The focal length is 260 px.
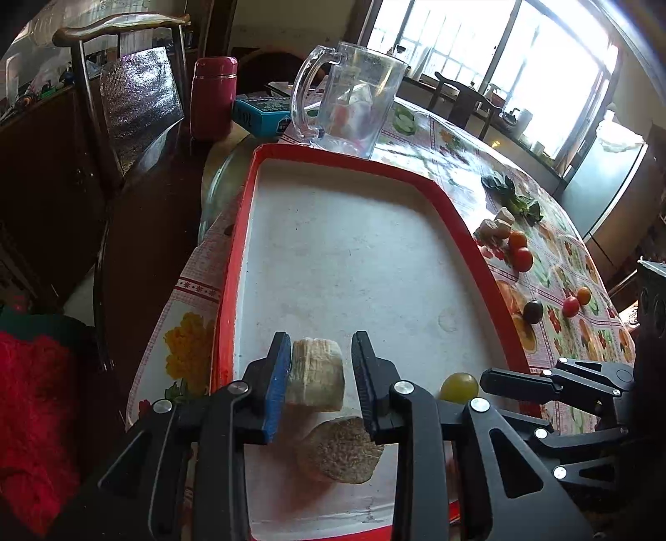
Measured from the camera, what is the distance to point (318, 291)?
16.9cm

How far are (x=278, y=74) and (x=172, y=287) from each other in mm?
1700

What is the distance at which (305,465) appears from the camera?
8.4cm

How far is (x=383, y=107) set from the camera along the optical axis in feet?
0.78

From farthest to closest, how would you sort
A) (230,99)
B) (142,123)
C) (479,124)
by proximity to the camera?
(479,124) > (142,123) > (230,99)

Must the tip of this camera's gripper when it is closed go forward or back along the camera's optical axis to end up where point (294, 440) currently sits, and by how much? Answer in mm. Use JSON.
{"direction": "back", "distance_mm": 22}

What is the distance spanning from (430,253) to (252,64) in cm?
177.8

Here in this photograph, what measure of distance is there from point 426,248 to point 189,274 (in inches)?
7.98

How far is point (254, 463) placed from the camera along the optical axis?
96mm

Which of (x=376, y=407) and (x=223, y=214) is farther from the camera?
(x=223, y=214)

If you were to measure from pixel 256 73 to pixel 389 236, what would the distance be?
1.73 m

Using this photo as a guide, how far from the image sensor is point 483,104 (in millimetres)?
1111

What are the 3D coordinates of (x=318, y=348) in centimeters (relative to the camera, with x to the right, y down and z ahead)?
(-0.1, 3.6, 11.9)

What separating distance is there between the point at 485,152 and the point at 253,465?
65.7cm

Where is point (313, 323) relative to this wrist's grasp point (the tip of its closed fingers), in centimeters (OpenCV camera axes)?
(-0.4, -0.4, 2.4)

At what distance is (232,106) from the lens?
30.4 cm

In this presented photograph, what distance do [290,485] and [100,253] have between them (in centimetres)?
24.6

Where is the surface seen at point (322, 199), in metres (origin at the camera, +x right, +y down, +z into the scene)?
(0.002, -0.068, 0.230)

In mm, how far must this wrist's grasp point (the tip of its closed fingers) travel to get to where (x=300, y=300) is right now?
38

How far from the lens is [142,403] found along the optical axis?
0.342 ft

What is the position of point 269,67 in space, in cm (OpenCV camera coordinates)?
(-32.7, -133.2, 124.4)

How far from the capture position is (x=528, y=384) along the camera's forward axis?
0.11 meters

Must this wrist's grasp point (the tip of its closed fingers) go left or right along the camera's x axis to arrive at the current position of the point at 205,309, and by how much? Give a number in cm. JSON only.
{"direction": "left", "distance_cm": 6.9}

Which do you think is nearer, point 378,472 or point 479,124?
point 378,472

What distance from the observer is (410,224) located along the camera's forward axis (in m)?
0.24

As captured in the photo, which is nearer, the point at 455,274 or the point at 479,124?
the point at 455,274

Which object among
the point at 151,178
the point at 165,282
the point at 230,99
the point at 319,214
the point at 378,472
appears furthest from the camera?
the point at 230,99
